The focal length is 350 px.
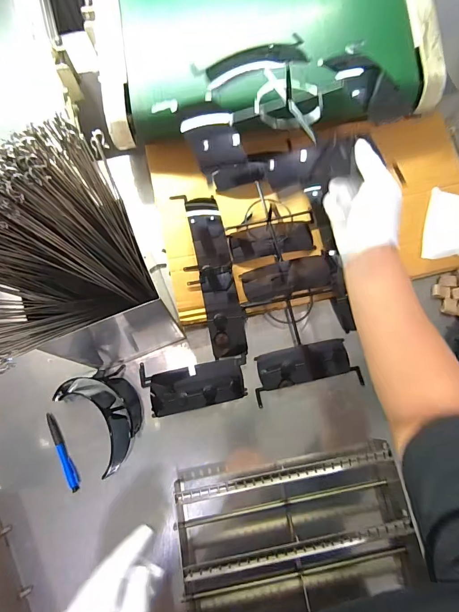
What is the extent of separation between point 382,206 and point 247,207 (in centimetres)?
29.7

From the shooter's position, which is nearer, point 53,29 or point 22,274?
point 22,274

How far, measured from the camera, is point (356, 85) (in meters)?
0.586

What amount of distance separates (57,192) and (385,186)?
1.185ft

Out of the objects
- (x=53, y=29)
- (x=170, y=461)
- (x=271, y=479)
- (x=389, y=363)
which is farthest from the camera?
(x=170, y=461)

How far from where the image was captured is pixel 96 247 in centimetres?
43.6

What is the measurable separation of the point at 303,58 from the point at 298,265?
13.12 inches

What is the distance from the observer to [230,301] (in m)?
0.683

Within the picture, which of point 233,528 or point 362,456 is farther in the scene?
point 233,528

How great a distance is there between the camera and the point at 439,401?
1.214ft

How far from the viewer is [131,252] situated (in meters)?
0.477

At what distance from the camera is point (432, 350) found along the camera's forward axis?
373mm

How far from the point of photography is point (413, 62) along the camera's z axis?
606 millimetres

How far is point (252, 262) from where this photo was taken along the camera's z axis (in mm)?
627

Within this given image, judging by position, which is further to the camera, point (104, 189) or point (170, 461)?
point (170, 461)

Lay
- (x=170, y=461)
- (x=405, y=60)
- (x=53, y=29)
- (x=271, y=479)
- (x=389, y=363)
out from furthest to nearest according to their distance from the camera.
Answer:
(x=170, y=461), (x=53, y=29), (x=405, y=60), (x=271, y=479), (x=389, y=363)

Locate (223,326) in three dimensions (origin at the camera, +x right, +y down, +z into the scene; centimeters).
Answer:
(-1.1, 4.0, 68.6)

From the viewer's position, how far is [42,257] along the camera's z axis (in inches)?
15.56

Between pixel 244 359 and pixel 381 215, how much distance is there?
0.310 m

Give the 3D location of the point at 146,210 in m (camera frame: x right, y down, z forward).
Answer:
(-0.191, -0.219, 0.797)

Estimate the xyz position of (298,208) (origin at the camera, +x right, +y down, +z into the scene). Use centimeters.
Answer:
(12.6, -18.0, 64.0)

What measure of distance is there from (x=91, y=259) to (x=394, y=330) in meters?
0.368

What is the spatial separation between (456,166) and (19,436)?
0.922 metres
